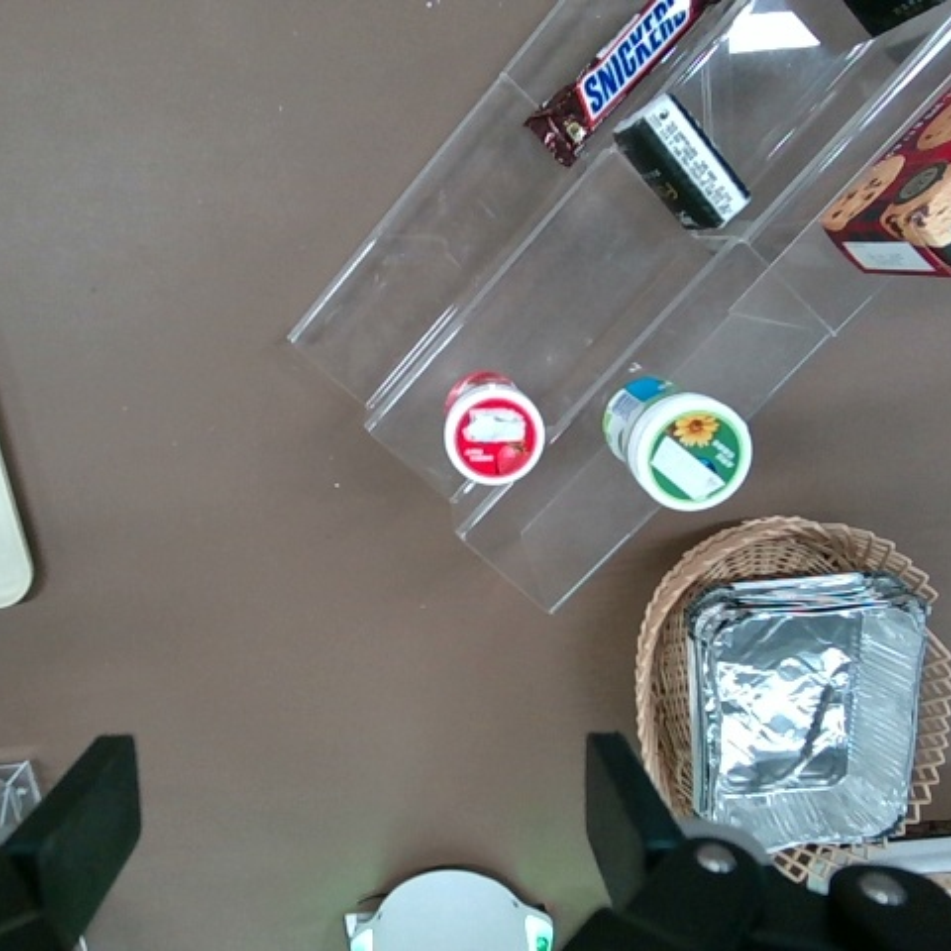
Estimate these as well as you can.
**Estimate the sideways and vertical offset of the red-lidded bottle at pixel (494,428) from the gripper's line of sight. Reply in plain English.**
About 5 cm to the right and 5 cm up.

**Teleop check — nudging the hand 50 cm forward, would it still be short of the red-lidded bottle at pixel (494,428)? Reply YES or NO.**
NO

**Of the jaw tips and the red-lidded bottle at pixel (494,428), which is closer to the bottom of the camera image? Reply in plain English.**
The jaw tips are nearer the bottom of the camera image than the red-lidded bottle at pixel (494,428).

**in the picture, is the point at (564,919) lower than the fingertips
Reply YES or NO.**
YES.

